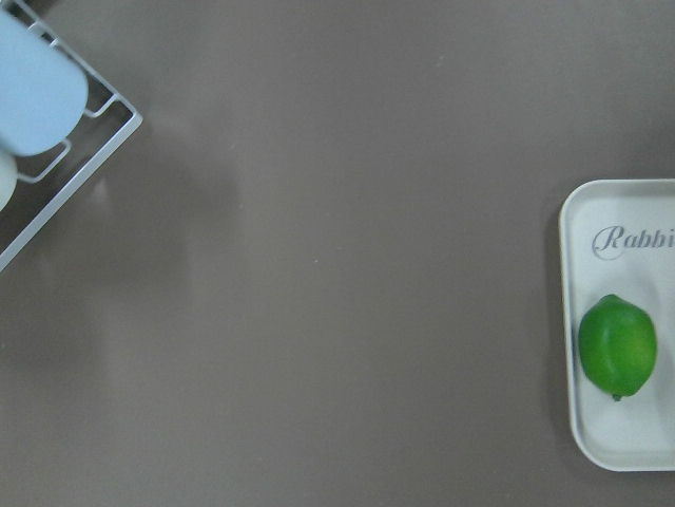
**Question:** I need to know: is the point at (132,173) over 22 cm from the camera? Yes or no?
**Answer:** Yes

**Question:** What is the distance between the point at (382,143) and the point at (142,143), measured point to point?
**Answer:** It's about 20.5 cm.

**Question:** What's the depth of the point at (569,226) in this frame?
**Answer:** About 39.6 cm from the camera.

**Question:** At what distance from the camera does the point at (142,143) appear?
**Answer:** That's 42.2 cm.

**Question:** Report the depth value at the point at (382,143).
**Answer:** Its depth is about 41.4 cm.

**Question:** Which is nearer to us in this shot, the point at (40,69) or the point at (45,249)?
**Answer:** the point at (40,69)

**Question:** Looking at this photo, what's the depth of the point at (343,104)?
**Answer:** The point at (343,104) sits about 42.0 cm away.

